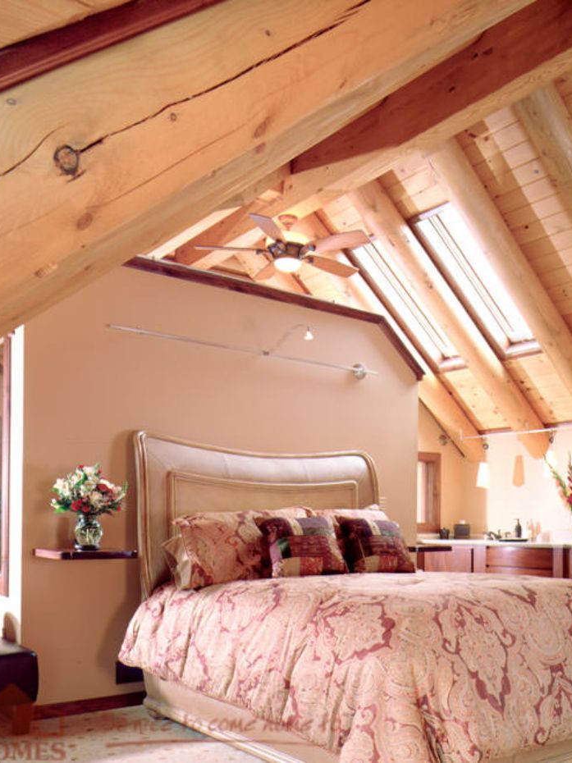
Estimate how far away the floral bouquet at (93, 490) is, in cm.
398.8
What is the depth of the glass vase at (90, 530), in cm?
403.5
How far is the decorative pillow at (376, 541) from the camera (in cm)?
447.7
